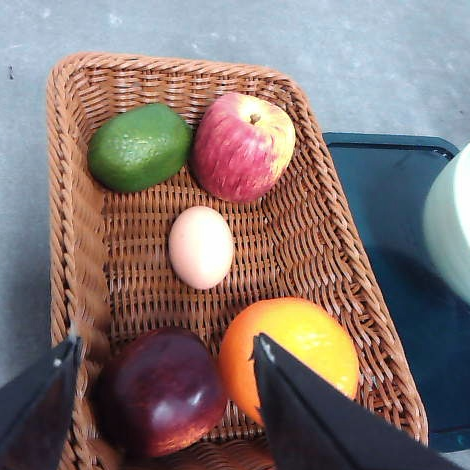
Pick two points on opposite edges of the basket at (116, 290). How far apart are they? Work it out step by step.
True size ≈ 19.7 cm
Edges: (51, 268), (368, 262)
Size in the image = √((368 - 51)² + (268 - 262)²) = 317 px
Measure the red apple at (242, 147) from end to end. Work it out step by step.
True size ≈ 7.5 cm
Edges: (227, 199), (258, 98)
Size in the image = √((258 - 227)² + (199 - 98)²) = 106 px
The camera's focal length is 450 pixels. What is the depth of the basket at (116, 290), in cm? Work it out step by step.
Depth = focal length · true size / size in the image = 450 · 19.7 / 317 = 28.0 cm
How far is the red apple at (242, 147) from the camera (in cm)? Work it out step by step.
Depth = focal length · true size / size in the image = 450 · 7.5 / 106 = 31.8 cm
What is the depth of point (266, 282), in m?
0.331
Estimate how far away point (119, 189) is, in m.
0.323
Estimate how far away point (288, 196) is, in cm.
34.6
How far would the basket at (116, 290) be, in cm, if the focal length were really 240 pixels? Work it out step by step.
Depth = focal length · true size / size in the image = 240 · 19.7 / 317 = 14.9 cm
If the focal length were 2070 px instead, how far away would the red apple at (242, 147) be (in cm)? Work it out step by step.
Depth = focal length · true size / size in the image = 2070 · 7.5 / 106 = 146.5 cm
